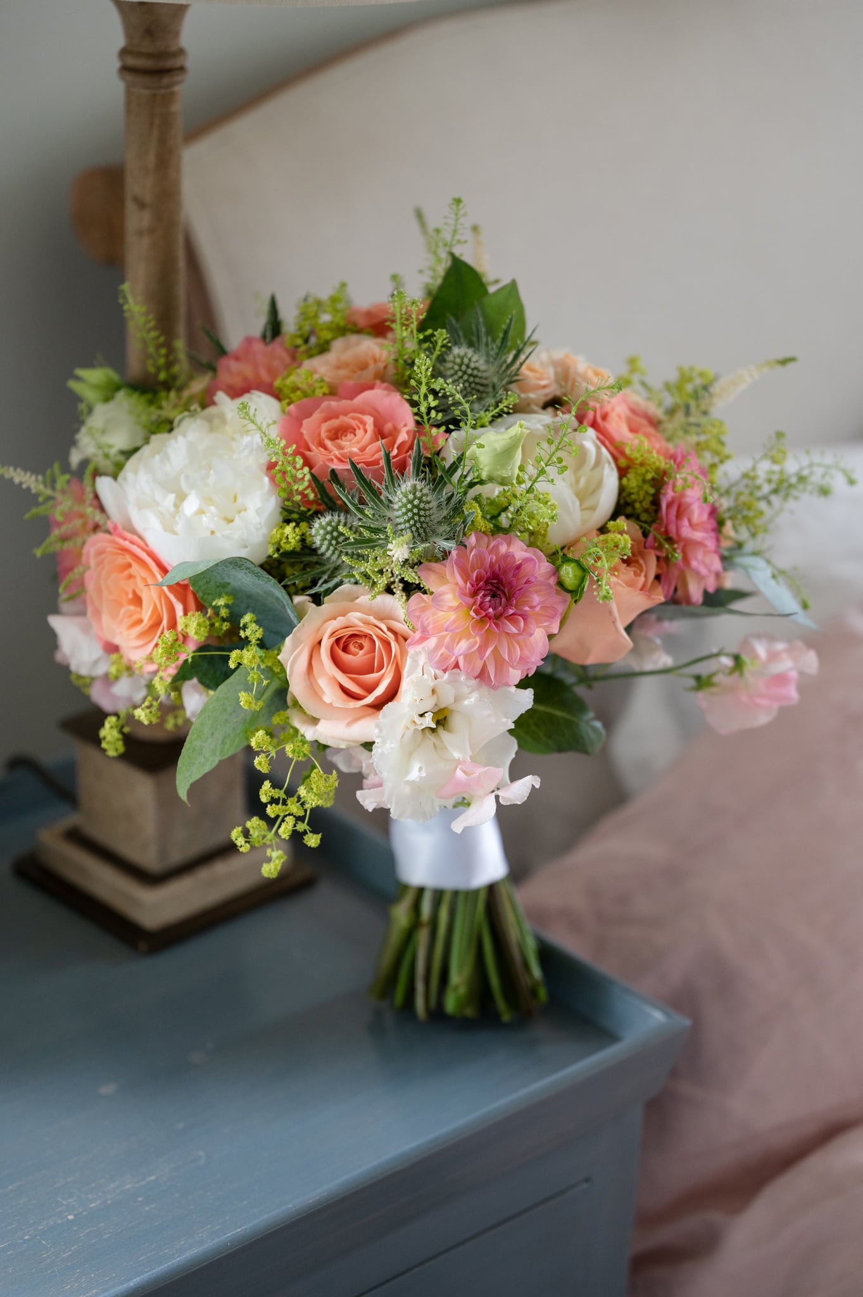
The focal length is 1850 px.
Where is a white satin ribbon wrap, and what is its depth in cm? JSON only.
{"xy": [447, 854], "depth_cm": 79.6}
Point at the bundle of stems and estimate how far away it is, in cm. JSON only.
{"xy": [460, 954], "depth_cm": 81.8}
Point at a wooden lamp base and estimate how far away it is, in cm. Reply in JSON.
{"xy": [152, 843], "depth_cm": 89.8}
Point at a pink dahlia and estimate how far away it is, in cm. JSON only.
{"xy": [487, 610], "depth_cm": 64.6}
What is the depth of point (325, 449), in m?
0.683
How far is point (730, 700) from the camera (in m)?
0.777
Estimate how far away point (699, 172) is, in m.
1.162
